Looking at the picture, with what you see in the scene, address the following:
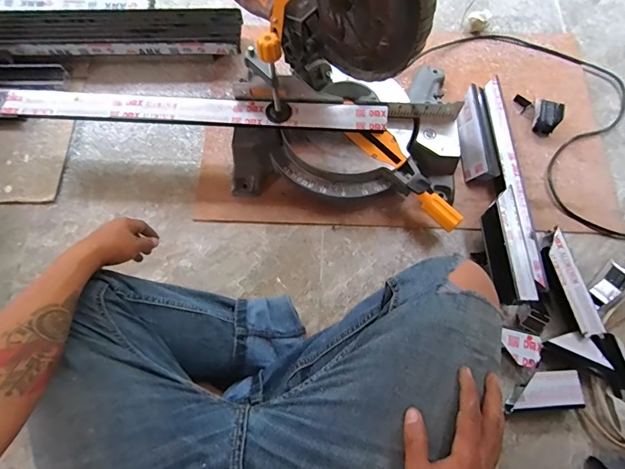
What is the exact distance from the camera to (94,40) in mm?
871

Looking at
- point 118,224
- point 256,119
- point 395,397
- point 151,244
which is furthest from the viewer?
point 256,119

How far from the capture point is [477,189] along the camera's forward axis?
799mm

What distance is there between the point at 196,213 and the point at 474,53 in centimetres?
77.7

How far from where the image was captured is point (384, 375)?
43.8 cm

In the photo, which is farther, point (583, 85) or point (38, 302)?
point (583, 85)

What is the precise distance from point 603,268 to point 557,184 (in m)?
0.194

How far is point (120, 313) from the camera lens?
1.717 ft

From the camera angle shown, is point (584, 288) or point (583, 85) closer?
point (584, 288)

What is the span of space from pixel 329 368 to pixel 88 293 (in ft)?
1.131

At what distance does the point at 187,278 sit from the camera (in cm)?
74.3

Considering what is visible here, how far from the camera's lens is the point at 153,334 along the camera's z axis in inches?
21.40

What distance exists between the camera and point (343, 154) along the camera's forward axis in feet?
2.378

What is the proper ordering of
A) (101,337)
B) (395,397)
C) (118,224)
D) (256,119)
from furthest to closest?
(256,119), (118,224), (101,337), (395,397)

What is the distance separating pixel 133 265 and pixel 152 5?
673mm

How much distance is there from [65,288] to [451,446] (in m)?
0.487

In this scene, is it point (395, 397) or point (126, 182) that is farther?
point (126, 182)

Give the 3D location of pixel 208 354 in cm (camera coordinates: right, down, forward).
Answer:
(-16.4, 18.8, 58.6)

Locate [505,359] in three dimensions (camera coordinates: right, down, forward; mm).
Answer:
(355, 230, 688)

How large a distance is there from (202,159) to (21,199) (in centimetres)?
38.7

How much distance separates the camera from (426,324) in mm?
451

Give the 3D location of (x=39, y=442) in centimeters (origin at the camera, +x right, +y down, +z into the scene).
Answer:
(-32.6, 24.8, 44.7)

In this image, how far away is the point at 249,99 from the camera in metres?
0.729
